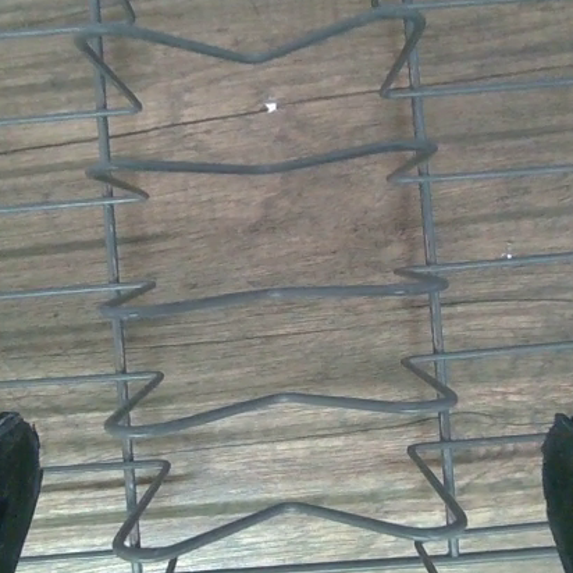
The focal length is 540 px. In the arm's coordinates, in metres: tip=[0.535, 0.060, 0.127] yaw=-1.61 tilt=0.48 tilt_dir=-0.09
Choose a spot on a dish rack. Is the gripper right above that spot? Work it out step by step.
Dish rack: at (422, 280)
Spot straight below the gripper: (283, 356)
Error right in the image ~ 0.052 m
Error up in the image ~ 0.029 m
Image right, in the arm's axes = (cos(yaw), sin(yaw)) = (cos(-1.61), sin(-1.61)) = (-0.039, -0.999)
Image up, in the arm's axes = (-sin(yaw), cos(yaw)) = (0.999, -0.039)
Move = error right * image right + error up * image up = 0.052 * (-0.039, -0.999) + 0.029 * (0.999, -0.039) = (0.027, -0.053) m
New position = tip + move = (0.535, 0.060) + (0.027, -0.053) = (0.562, 0.007) m
Distance to move = sqrt(0.027**2 + (-0.053)**2) = 0.059 m
Lined up (within 0.02 m)? 0.059 >= 0.02, so no
